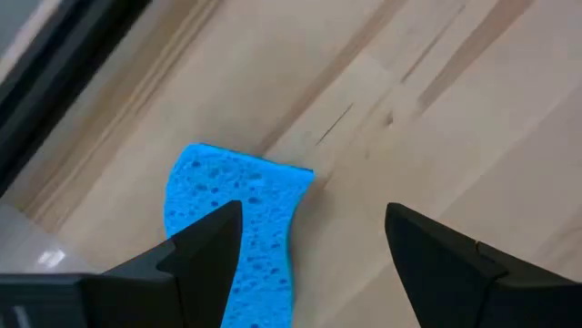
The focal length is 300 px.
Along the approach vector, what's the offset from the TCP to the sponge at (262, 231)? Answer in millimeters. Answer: 23 mm
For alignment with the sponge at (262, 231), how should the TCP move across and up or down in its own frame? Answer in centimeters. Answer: Left: 2.5 cm, down: 2.1 cm
